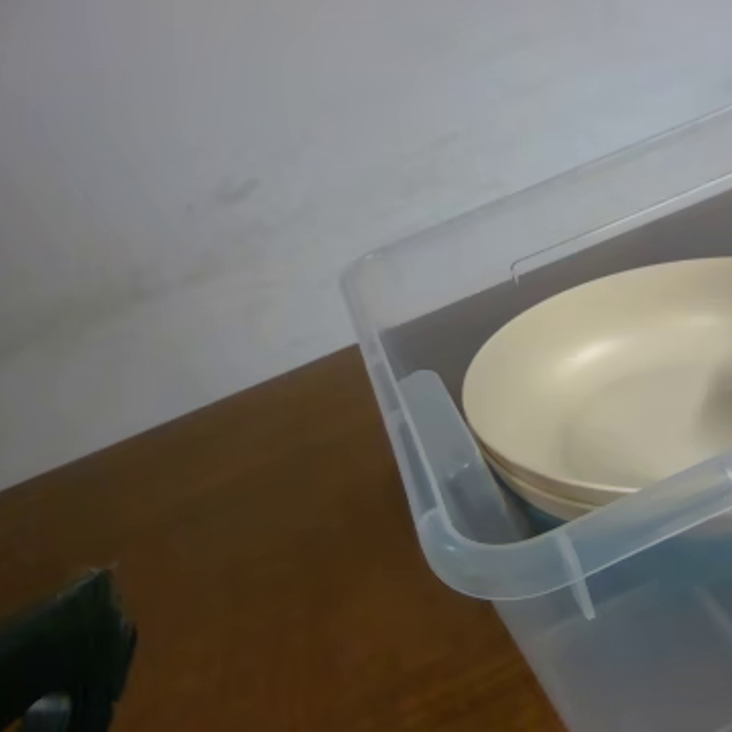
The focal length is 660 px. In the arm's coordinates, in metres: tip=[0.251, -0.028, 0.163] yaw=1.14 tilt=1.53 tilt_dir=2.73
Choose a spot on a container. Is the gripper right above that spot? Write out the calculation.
Container: at (702, 204)
Where the gripper would land: below the image
Gap right in the image ≈ 0.139 m
Gap up in the image ≈ 0.346 m
Image right, in the arm's axes = (cos(yaw), sin(yaw)) = (cos(1.14), sin(1.14)) = (0.418, 0.909)
Image up, in the arm's axes = (-sin(yaw), cos(yaw)) = (-0.909, 0.418)
Move = gap right · image right + gap up · image up = 0.139 · (0.418, 0.909) + 0.346 · (-0.909, 0.418) = (-0.256, 0.271) m
New position = tip + move = (0.251, -0.028) + (-0.256, 0.271) = (-0.005, 0.243) m
Length of the move = √((-0.256)² + 0.271²) = 0.373 m
Lined up (within 0.02 m)? 0.373 ≥ 0.02, so no
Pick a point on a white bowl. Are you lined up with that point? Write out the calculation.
White bowl: at (676, 356)
Where the gripper would land: below the image
Gap right in the image ≈ 0.091 m
Gap up in the image ≈ 0.270 m
Image right, in the arm's axes = (cos(yaw), sin(yaw)) = (cos(1.14), sin(1.14)) = (0.418, 0.909)
Image up, in the arm's axes = (-sin(yaw), cos(yaw)) = (-0.909, 0.418)
Move = gap right · image right + gap up · image up = 0.091 · (0.418, 0.909) + 0.270 · (-0.909, 0.418) = (-0.207, 0.196) m
New position = tip + move = (0.251, -0.028) + (-0.207, 0.196) = (0.044, 0.168) m
Length of the move = √((-0.207)² + 0.196²) = 0.285 m
Lined up (within 0.02 m)? 0.285 ≥ 0.02, so no
